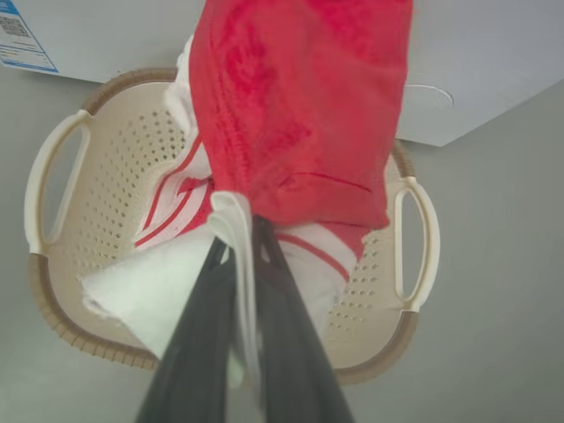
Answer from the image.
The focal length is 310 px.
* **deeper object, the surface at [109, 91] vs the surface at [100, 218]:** the surface at [100, 218]
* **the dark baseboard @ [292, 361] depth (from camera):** not in frame
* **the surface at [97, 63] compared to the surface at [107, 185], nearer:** the surface at [107, 185]
